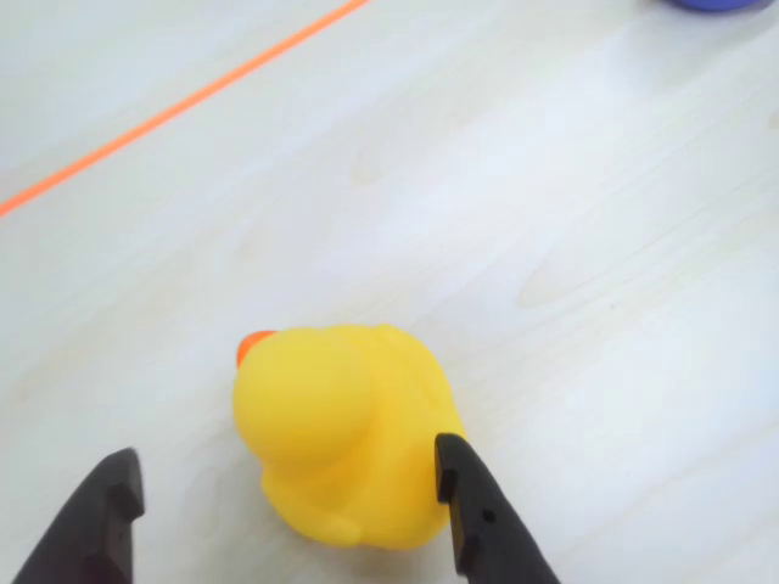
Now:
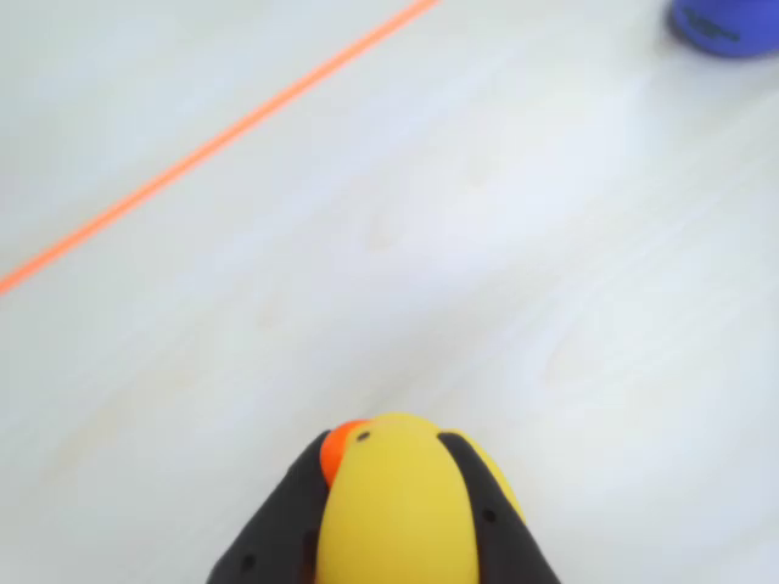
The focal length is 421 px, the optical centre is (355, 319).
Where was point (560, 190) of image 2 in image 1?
[526, 158]
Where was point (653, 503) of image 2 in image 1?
[603, 442]
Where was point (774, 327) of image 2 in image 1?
[729, 281]
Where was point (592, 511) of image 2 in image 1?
[543, 450]
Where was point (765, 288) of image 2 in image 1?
[720, 246]
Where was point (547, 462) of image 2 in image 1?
[502, 406]
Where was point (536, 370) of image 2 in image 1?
[495, 322]
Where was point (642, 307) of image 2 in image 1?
[599, 263]
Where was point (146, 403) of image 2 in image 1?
[111, 356]
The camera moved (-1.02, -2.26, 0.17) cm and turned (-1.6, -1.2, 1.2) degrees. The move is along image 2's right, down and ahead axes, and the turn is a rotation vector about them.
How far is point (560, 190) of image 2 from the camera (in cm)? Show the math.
Same point in image 1: (526, 158)
Lens distortion: small
Without the rotation = (526, 158) rotated by (1.6, 1.2, -1.2) degrees = (535, 139)
Parallax in y = 139 − 190 = -51 px
Pixels from centre = 139 − 319 = -180 px
Depth = (focal length × move down − pixels from centre × move ahead) / parallax = (421 × (-2.26) − (-180) × 0.17) / (-51) = (-951.46 − (-30.6)) / (-51) = -920.86 / (-51) = 18.1 cm
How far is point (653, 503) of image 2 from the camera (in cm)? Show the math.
Same point in image 1: (603, 442)
Lens distortion: small
Without the rotation = (603, 442) rotated by (1.6, 1.2, -1.2) degrees = (616, 425)
Parallax in y = 425 − 503 = -78 px
Pixels from centre = 425 − 319 = 106 px
Depth = (focal length × move down − pixels from centre × move ahead) / parallax = (421 × (-2.26) − 106 × 0.17) / (-78) = (-951.46 − 18.02) / (-78) = -969.48 / (-78) = 12.4 cm
